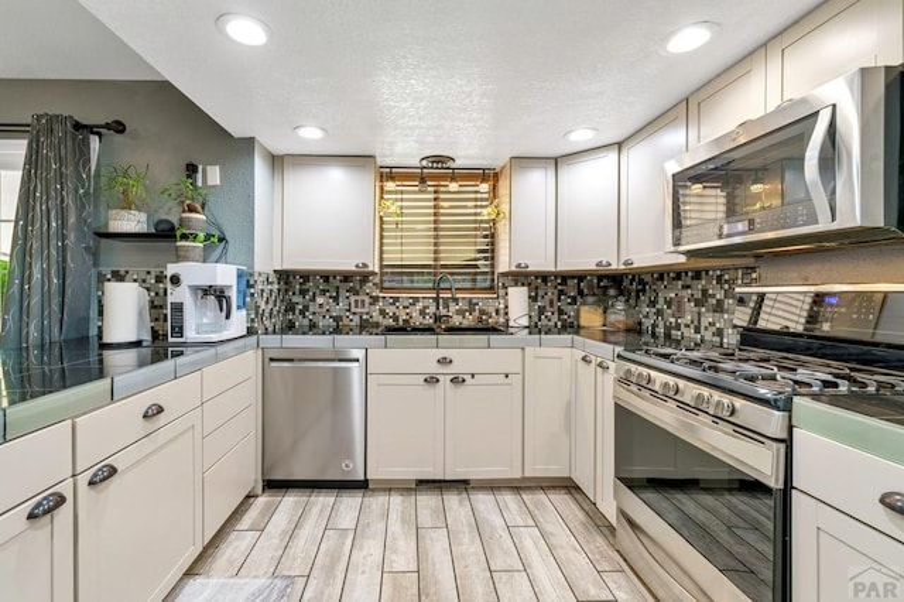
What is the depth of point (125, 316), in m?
2.041
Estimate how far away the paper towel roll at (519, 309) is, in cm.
314.8
